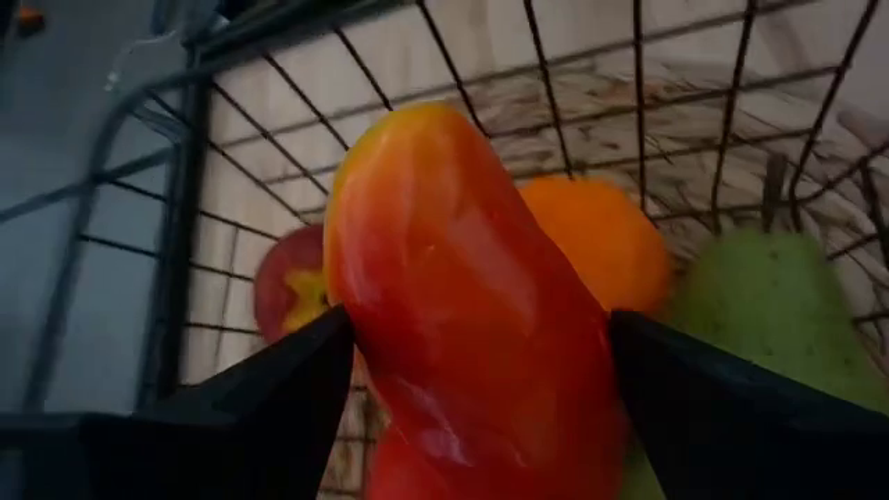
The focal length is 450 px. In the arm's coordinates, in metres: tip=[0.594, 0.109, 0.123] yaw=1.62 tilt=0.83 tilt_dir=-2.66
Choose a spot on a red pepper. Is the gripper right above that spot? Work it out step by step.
Red pepper: at (466, 300)
Where the gripper would land: (489, 333)
Error right in the image ~ 0.002 m
Error up in the image ~ 0.002 m
Image right, in the arm's axes = (cos(yaw), sin(yaw)) = (cos(1.62), sin(1.62)) = (-0.049, 0.999)
Image up, in the arm's axes = (-sin(yaw), cos(yaw)) = (-0.999, -0.049)
Move = error right * image right + error up * image up = 0.002 * (-0.049, 0.999) + 0.002 * (-0.999, -0.049) = (-0.002, 0.002) m
Goal = tip + move = (0.594, 0.109) + (-0.002, 0.002) = (0.592, 0.111) m
Distance to move = sqrt((-0.002)**2 + 0.002**2) = 0.003 m
Lined up (within 0.02 m)? 0.003 < 0.02, so yes
